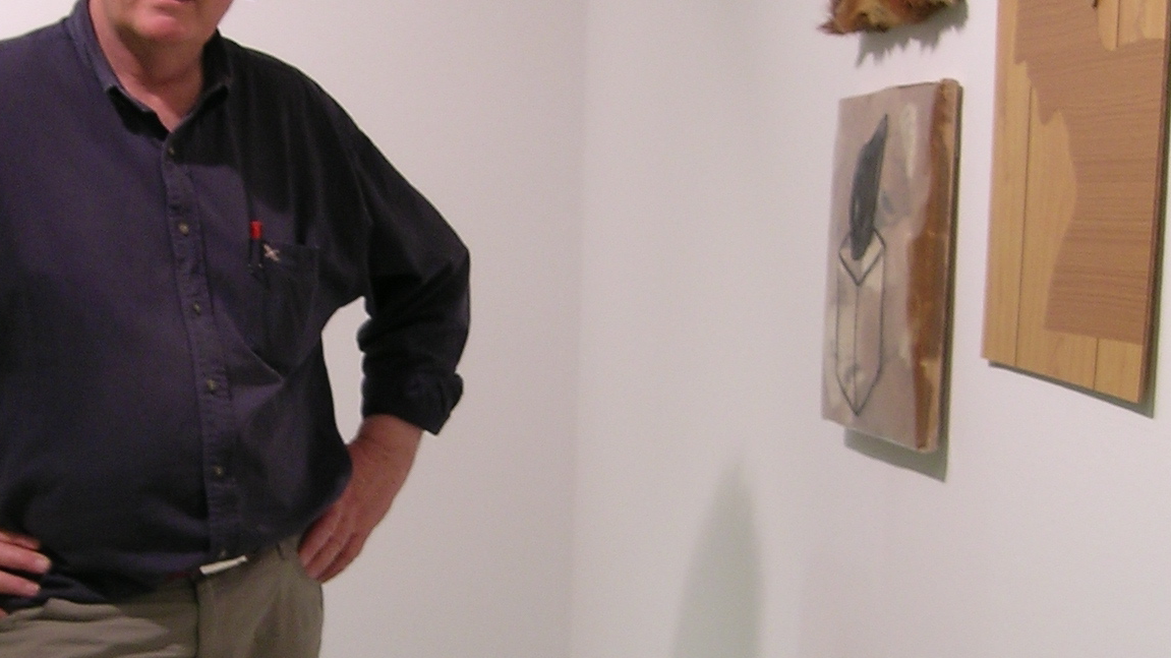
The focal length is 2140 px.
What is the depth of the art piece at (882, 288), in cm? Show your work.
Edge pixels: (905, 84), (889, 445)
Real size: about 37.8 cm
Size in the image = sqrt((905 - 889)^2 + (445 - 84)^2) = 361 px
Depth = focal length * real size / size in the image = 2140 * 37.8 / 361 = 224.1 cm
